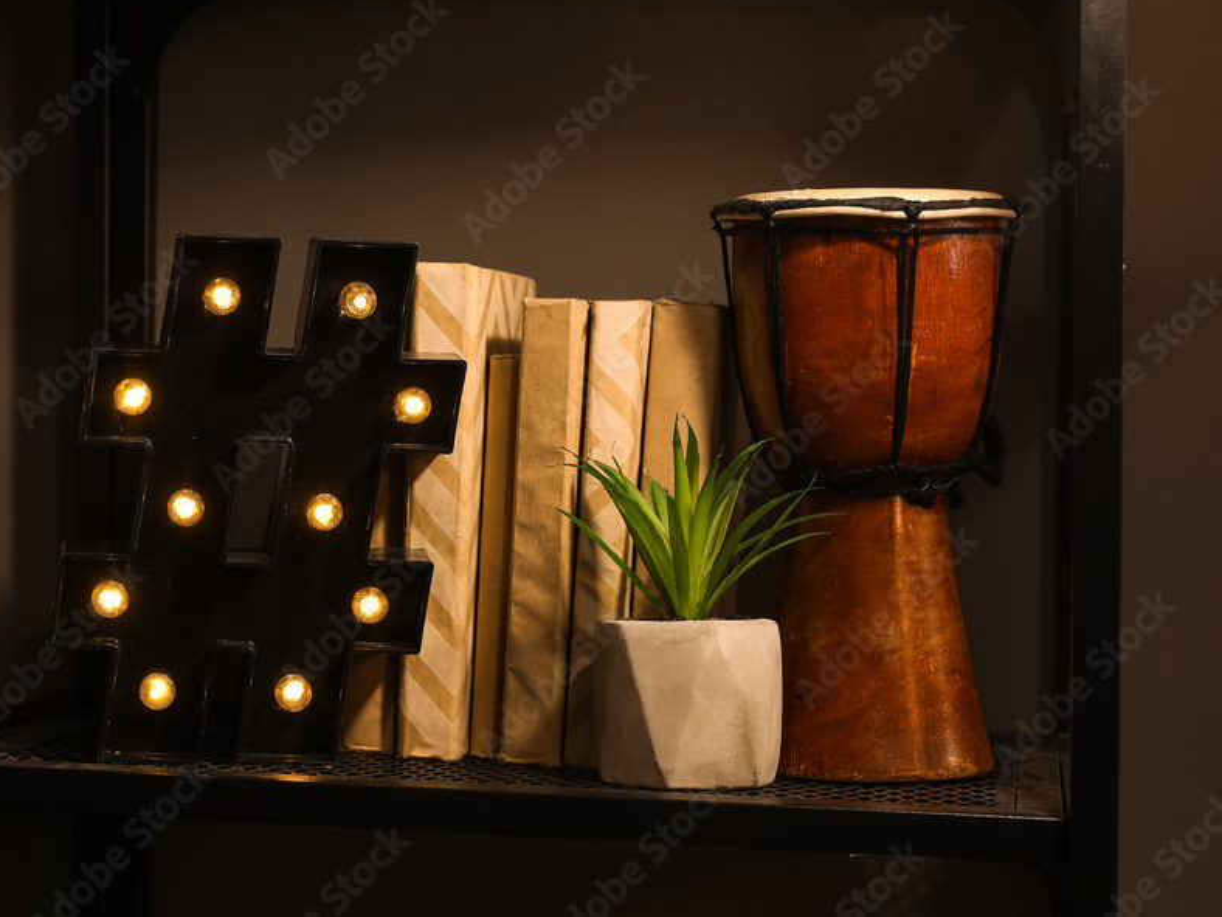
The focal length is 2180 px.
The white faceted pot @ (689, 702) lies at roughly 92 centimeters from the camera.
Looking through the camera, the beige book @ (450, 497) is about 101 centimeters away.
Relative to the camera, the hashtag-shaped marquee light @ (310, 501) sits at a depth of 99 centimeters.
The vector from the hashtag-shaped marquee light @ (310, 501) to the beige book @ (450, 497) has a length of 7 centimeters.
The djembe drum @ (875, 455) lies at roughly 97 centimeters from the camera.
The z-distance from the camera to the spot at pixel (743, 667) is 92 centimeters.
